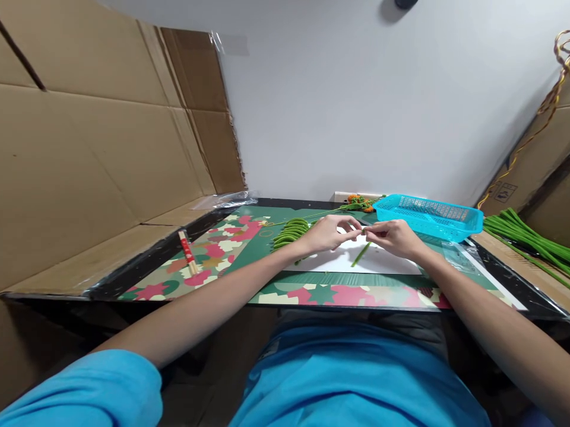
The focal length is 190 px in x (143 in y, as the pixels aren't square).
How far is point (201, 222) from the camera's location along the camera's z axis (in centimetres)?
58.9

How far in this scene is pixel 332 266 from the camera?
362 mm

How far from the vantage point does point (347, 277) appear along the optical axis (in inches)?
13.04

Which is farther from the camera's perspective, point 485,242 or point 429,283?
point 485,242

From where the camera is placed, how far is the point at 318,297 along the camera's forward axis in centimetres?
30.1

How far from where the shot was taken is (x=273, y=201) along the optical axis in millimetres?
738

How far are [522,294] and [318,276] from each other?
37.0 centimetres

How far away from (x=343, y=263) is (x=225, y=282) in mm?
205

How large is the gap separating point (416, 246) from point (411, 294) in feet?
0.348

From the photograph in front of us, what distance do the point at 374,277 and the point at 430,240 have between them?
0.235m

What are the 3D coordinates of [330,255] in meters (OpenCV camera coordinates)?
(0.097, 0.120, 0.396)

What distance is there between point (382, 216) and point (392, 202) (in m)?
0.147

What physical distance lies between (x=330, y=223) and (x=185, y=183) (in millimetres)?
553

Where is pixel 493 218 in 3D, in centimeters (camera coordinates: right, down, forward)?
(62.3, 2.3, 42.5)

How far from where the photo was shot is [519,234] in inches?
13.63

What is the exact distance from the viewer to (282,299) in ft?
1.011

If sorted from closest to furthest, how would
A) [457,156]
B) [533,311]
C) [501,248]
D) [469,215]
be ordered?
1. [533,311]
2. [501,248]
3. [469,215]
4. [457,156]

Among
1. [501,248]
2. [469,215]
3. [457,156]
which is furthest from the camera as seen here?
[457,156]

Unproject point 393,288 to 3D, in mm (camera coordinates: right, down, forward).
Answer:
(182, 173, 289)

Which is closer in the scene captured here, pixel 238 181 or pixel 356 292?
pixel 356 292

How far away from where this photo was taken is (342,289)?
309 millimetres

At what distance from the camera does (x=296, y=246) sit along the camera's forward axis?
1.088 ft

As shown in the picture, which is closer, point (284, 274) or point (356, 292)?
point (356, 292)
